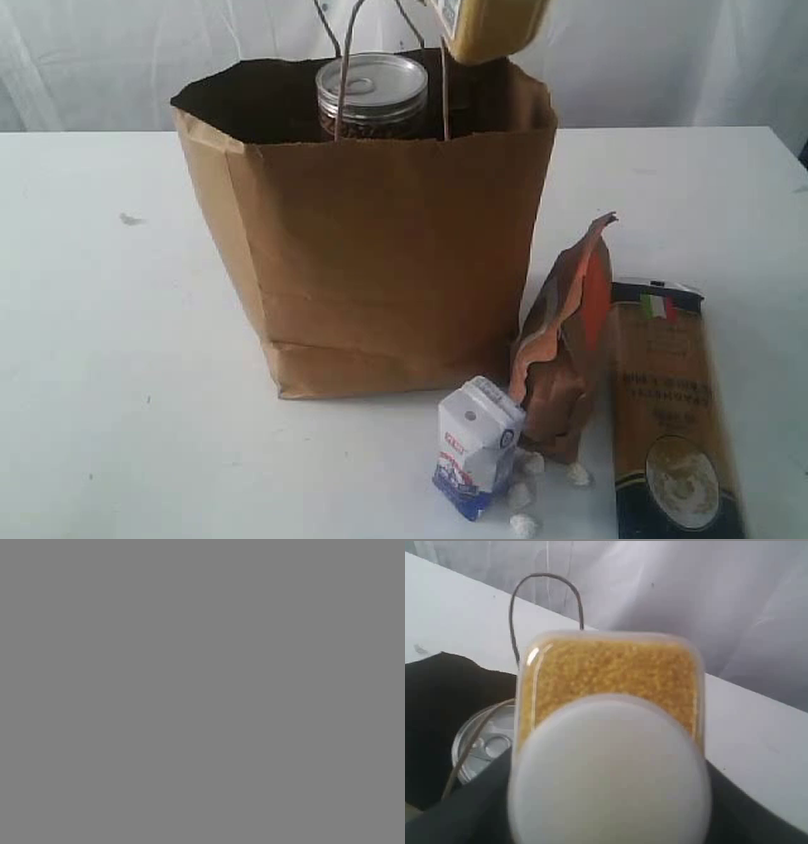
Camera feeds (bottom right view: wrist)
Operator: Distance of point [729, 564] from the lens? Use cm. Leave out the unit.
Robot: 60.7
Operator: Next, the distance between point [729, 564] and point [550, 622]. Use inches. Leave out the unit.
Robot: 14.5
